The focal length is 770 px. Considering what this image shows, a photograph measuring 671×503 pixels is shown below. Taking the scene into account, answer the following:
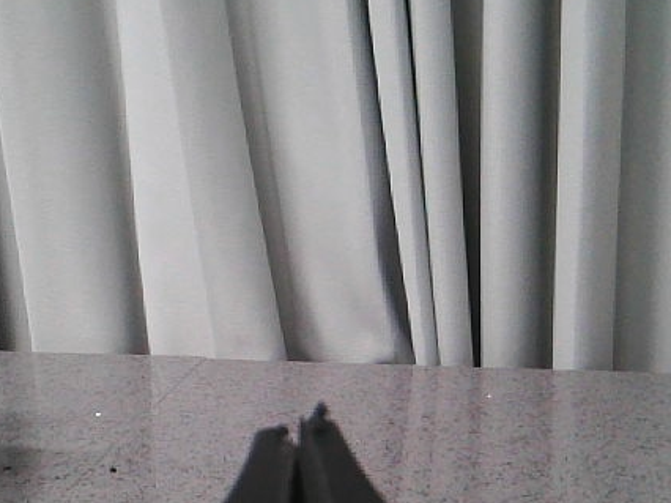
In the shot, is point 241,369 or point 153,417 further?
point 241,369

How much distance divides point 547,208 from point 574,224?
3.0 cm

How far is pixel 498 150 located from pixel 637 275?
6.26 inches

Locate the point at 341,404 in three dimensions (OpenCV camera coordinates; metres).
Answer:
(0.004, 0.115, 0.578)

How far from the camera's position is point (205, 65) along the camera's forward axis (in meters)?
0.648

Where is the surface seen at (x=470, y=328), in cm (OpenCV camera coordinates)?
(11.7, 6.7, 67.6)

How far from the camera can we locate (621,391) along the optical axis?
0.594 metres

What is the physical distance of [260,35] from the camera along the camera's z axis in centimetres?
68.1

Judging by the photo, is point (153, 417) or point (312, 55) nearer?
point (153, 417)

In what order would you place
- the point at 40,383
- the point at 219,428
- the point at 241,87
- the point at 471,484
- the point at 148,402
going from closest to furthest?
the point at 471,484, the point at 219,428, the point at 148,402, the point at 40,383, the point at 241,87

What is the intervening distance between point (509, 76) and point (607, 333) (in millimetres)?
229

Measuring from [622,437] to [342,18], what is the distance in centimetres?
39.0

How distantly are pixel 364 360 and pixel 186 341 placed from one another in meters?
0.167

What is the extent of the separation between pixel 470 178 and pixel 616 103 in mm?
125

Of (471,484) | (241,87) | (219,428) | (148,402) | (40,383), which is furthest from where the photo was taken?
(241,87)

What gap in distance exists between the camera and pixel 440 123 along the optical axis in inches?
25.15

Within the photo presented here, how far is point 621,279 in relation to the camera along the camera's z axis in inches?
26.10

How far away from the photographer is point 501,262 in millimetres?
655

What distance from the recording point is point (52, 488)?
45.5 cm

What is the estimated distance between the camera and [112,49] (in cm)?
69.3

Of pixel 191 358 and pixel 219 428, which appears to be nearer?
pixel 219 428

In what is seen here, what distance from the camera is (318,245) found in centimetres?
70.1

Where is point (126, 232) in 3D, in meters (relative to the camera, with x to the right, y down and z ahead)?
(-0.199, -0.018, 0.729)
